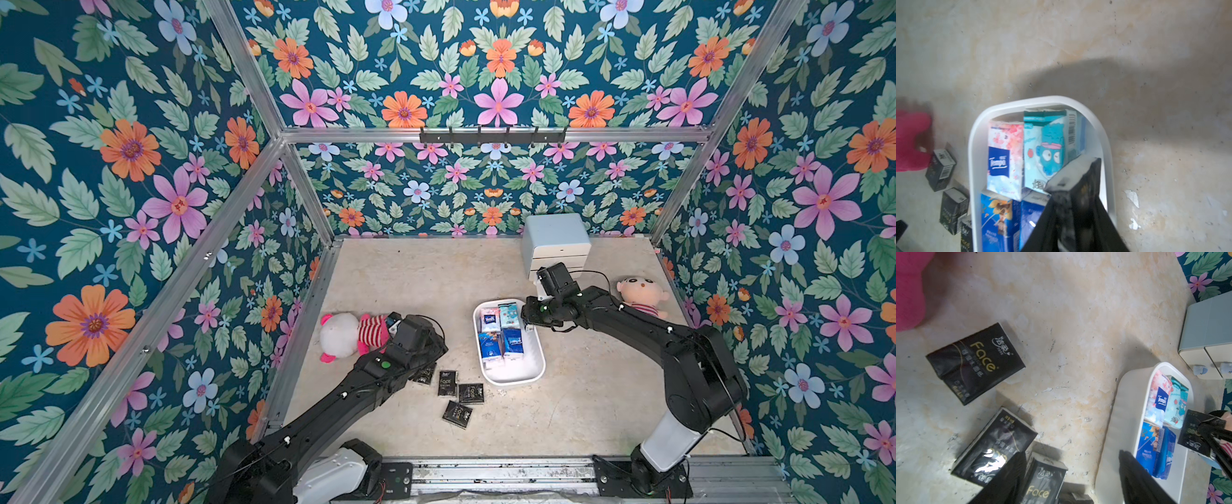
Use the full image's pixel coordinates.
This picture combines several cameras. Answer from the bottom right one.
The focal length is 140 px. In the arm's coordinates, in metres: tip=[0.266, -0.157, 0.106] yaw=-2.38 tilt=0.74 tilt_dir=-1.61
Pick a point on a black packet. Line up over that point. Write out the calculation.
Black packet: pixel (1044, 478)
Where the gripper would land: (1033, 423)
Offset right in the picture: about 0.006 m
Offset up in the picture: about -0.053 m
Picture right, in the arm's axes = (cos(yaw), sin(yaw)) = (cos(-2.38), sin(-2.38)) = (-0.724, -0.690)
Picture up, in the arm's axes = (-sin(yaw), cos(yaw)) = (0.690, -0.724)
Move = offset right * picture right + offset up * picture up = 0.006 * (-0.724, -0.690) + (-0.053) * (0.690, -0.724) = (-0.041, 0.034) m
Goal = tip + move = (0.266, -0.157) + (-0.041, 0.034) = (0.225, -0.123) m
Length of the move = sqrt((-0.041)^2 + 0.034^2) = 0.053 m
Lined up before the move (within 0.02 m)? 0.053 >= 0.02, so no
